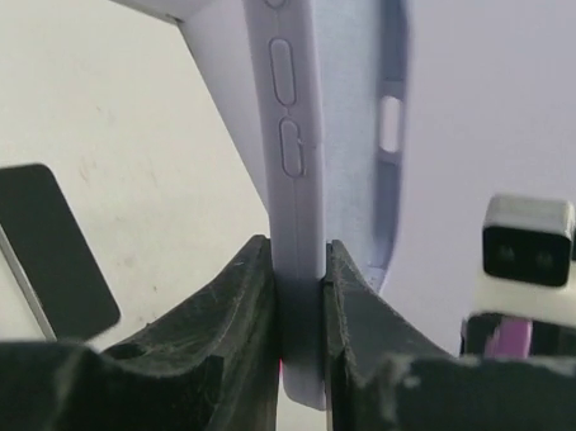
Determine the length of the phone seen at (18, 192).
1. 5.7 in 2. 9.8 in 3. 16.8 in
1
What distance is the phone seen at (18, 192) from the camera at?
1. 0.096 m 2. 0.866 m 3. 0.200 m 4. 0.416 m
4
